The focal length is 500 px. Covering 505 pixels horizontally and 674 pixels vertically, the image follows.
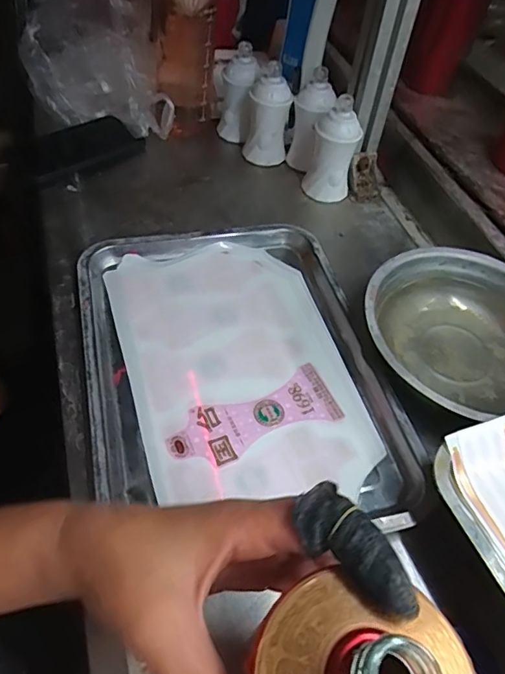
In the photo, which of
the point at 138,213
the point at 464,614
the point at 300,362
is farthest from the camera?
the point at 138,213

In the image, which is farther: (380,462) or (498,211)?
(498,211)

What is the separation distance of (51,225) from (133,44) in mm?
280

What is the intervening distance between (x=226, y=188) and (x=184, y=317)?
22.3cm

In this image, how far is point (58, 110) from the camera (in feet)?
2.240

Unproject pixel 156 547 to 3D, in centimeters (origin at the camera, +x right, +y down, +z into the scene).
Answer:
(-4.1, 8.9, 21.1)

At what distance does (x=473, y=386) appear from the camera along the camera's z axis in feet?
1.550

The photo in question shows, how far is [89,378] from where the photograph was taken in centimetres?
42.0

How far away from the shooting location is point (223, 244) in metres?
0.553

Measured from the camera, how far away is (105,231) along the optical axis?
57.0cm

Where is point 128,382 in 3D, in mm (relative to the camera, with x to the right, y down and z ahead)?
(-110, 40, 442)

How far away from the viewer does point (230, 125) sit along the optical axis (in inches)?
27.69

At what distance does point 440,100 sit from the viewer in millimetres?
783

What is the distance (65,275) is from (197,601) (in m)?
0.390

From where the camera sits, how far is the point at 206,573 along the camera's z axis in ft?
0.675

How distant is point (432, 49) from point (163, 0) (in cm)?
40.7

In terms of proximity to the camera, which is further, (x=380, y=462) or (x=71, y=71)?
(x=71, y=71)

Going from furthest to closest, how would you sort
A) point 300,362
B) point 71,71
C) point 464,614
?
point 71,71 → point 300,362 → point 464,614

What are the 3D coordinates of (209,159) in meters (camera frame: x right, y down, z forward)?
(-0.058, -0.239, 0.676)

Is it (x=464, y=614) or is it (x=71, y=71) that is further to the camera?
(x=71, y=71)

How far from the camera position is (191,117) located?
0.711m

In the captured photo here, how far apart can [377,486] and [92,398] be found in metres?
0.242

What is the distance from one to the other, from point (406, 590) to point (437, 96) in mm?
807
